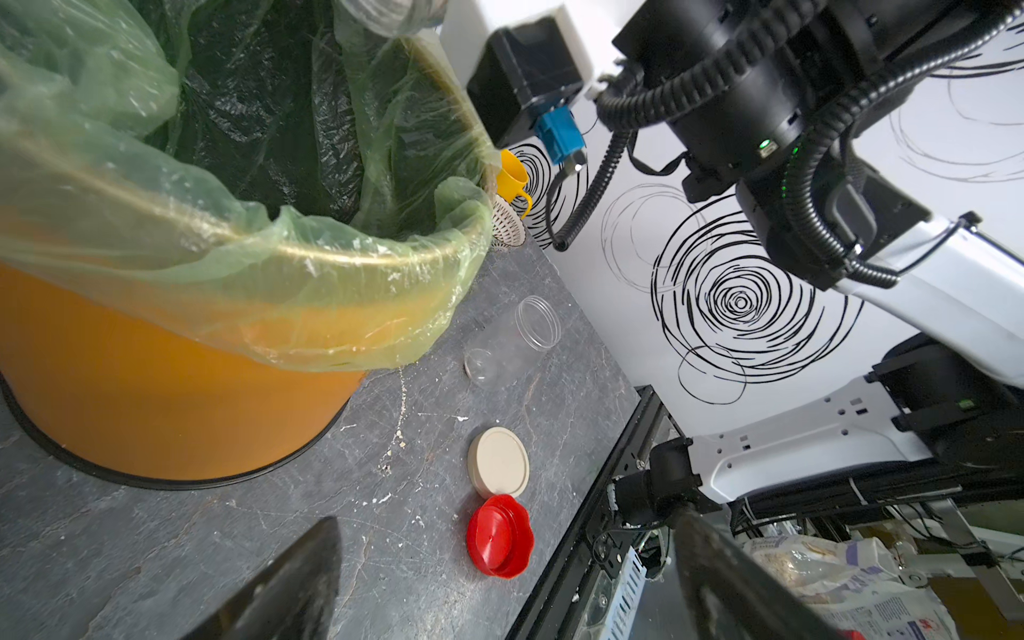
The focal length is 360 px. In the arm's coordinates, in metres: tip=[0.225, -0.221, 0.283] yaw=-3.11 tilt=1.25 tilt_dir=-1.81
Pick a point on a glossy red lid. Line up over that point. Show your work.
Glossy red lid: pixel (499, 534)
Spot straight below the gripper: (278, 597)
Error right in the picture ≈ 0.200 m
Error up in the picture ≈ 0.060 m
Picture right, in the arm's axes = (cos(yaw), sin(yaw)) = (cos(-3.11), sin(-3.11)) = (-1.000, -0.032)
Picture up, in the arm's axes = (-sin(yaw), cos(yaw)) = (0.032, -1.000)
Move = error right × picture right + error up × picture up = 0.200 × (-1.000, -0.032) + 0.060 × (0.032, -1.000) = (-0.198, -0.066) m
Target = tip + move = (0.225, -0.221) + (-0.198, -0.066) = (0.027, -0.287) m
Distance to move = √((-0.198)² + (-0.066)²) = 0.209 m
Lined up already (within 0.02 m)? 0.209 ≥ 0.02, so no
